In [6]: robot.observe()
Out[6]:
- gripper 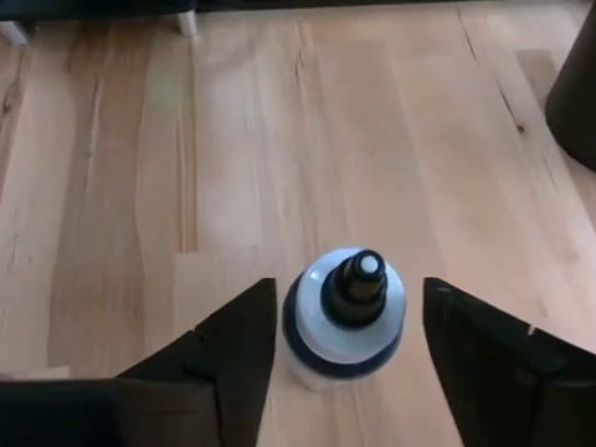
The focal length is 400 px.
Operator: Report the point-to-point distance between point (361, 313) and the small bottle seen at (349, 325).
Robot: Approx. 6 millimeters
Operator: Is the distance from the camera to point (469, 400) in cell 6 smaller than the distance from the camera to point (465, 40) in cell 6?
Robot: Yep
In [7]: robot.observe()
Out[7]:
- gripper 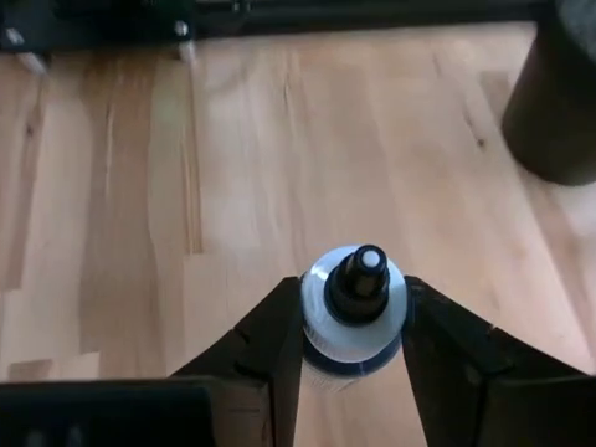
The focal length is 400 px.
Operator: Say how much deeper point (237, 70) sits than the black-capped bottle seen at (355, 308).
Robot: Approx. 206 millimeters
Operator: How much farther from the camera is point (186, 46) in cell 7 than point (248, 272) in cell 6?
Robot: 93 millimeters
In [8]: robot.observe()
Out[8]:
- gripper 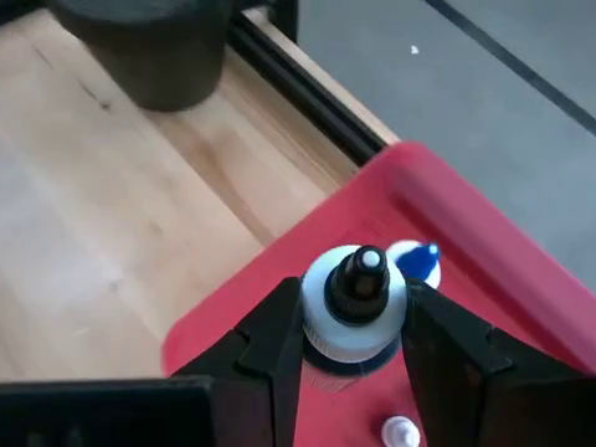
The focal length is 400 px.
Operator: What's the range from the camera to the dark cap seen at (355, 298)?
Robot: Approx. 89 millimeters
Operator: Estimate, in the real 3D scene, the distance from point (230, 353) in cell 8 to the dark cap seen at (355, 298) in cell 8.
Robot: Approx. 33 millimeters
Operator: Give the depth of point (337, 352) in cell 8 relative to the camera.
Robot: Approx. 98 millimeters
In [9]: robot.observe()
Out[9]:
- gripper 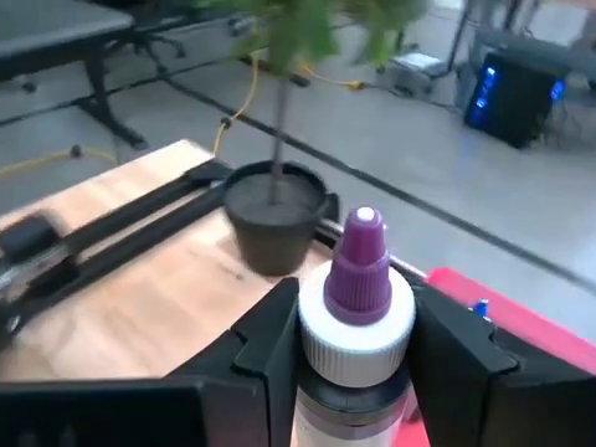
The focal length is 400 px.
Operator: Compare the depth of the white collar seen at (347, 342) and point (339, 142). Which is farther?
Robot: Point (339, 142)
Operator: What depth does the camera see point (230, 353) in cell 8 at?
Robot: Approx. 66 millimeters
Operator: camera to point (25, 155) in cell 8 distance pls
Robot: Approx. 290 millimeters
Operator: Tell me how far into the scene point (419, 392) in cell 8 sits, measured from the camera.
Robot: Approx. 86 millimeters
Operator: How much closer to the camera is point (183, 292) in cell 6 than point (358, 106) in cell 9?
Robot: 2595 millimeters
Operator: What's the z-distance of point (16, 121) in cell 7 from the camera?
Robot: Approx. 274 millimeters
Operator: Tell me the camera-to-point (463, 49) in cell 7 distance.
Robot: Approx. 314 millimeters
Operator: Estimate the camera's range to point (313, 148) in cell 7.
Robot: Approx. 271 millimeters
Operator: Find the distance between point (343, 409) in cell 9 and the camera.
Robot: Approx. 93 millimeters
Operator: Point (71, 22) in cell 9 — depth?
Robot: Approx. 724 millimeters
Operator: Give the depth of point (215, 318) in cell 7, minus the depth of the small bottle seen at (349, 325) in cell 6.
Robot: 131 millimeters
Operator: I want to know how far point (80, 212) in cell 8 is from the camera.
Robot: Approx. 276 millimeters
